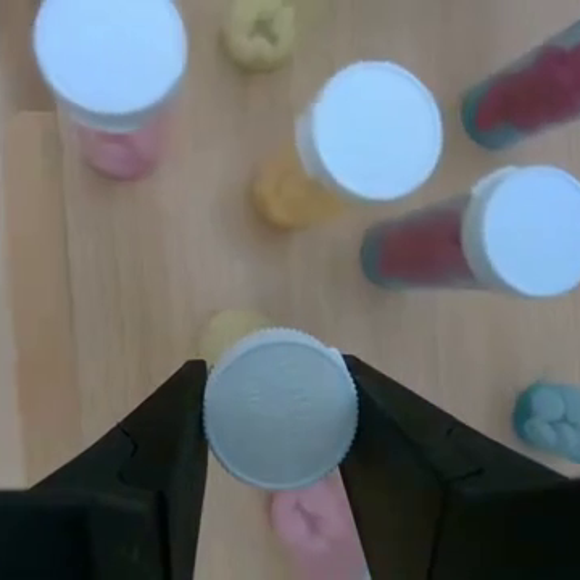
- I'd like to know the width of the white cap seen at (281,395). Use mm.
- 26 millimeters
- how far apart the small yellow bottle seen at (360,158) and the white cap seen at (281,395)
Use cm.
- 4.6 centimeters
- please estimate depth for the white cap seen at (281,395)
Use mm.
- 86 millimeters
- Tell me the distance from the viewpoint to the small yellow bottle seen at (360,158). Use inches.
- 3.8 inches
